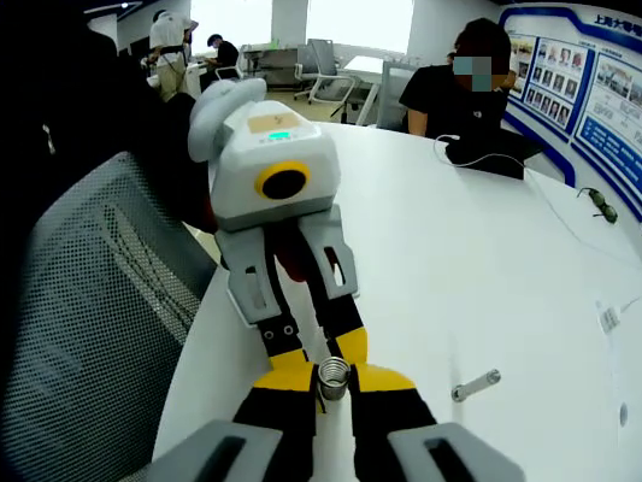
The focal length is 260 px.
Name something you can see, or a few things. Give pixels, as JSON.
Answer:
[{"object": "mesh chair", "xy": [92, 310]}]

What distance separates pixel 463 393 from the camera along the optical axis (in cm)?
16.2

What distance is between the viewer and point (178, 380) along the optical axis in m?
0.177

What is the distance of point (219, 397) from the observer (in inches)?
6.74

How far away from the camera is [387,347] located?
0.210 m

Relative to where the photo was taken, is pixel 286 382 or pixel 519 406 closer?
pixel 286 382

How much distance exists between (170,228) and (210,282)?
0.259ft

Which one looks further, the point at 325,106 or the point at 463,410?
the point at 325,106

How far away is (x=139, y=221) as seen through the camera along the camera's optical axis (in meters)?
0.195

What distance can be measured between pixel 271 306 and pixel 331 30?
4459 millimetres

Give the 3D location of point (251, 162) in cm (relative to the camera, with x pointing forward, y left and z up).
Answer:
(10.8, 3.2, 3.6)

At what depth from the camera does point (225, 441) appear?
4.6 centimetres

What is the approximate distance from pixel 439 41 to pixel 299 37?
2.236 m

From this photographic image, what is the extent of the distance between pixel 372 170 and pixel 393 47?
4.103 m

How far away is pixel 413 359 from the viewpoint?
20.0 cm

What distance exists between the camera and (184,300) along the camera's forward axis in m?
0.243

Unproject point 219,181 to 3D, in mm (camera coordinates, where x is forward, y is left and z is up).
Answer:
(115, 49, 29)

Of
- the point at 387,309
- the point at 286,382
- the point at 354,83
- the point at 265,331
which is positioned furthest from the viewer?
the point at 354,83
